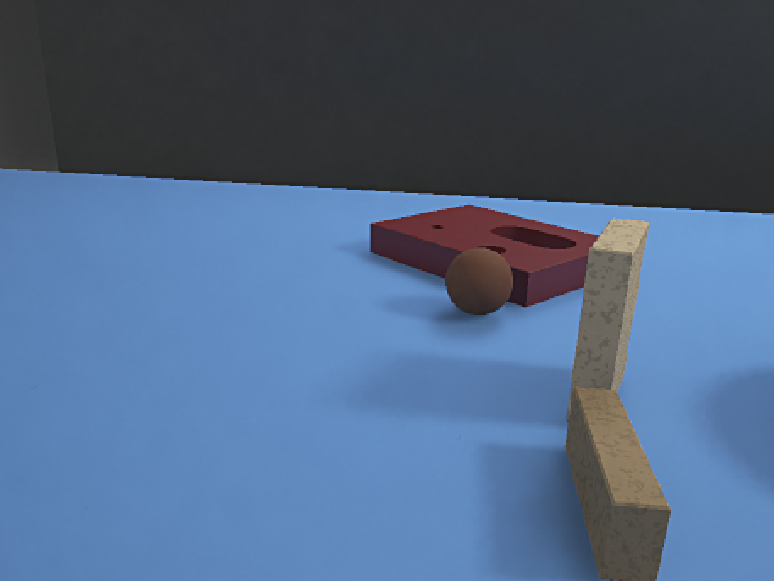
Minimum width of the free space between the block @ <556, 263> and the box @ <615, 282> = 8.8 centimetres
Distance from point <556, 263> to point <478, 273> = 7.4 centimetres
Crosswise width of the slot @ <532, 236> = 3.5 centimetres
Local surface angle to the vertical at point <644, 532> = 0°
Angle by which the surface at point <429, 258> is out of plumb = 0°
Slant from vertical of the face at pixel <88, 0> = 0°
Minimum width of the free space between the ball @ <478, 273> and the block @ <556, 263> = 1.2 centimetres
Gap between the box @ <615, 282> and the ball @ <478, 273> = 6.9 centimetres
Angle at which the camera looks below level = 20°
